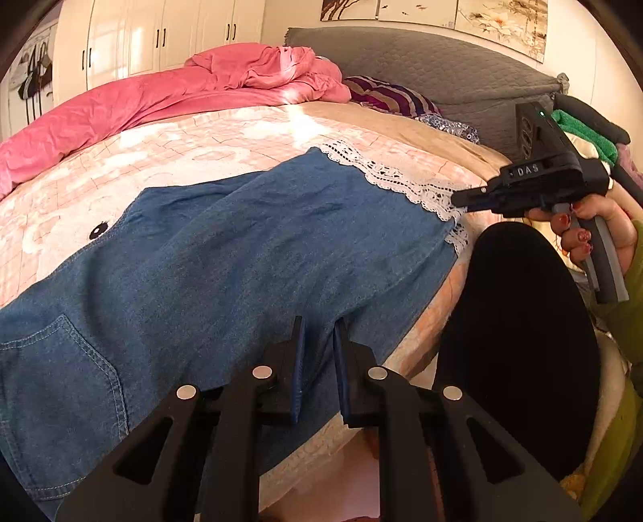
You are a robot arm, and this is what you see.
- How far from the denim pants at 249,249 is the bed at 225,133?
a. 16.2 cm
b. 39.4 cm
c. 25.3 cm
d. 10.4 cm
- b.
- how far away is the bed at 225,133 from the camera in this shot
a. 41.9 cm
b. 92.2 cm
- a.
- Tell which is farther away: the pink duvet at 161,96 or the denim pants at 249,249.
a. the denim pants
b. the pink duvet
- b.
